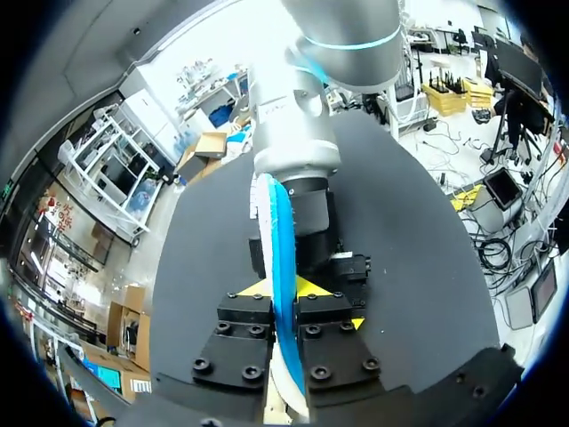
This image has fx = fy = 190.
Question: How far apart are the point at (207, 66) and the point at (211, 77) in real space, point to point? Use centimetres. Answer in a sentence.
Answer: The Euclidean distance from the point at (207, 66) to the point at (211, 77) measures 33 centimetres.

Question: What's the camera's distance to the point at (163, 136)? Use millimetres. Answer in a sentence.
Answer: Relative to the camera, the point at (163, 136) sits at a depth of 3085 millimetres.

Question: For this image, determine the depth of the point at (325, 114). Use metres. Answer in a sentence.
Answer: The point at (325, 114) has a depth from the camera of 0.18 metres.

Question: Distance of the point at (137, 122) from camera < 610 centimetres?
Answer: yes

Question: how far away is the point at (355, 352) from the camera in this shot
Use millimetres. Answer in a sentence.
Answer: The depth of the point at (355, 352) is 51 millimetres.

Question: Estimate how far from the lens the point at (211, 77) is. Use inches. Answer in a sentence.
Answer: The point at (211, 77) appears at a camera distance of 132 inches.

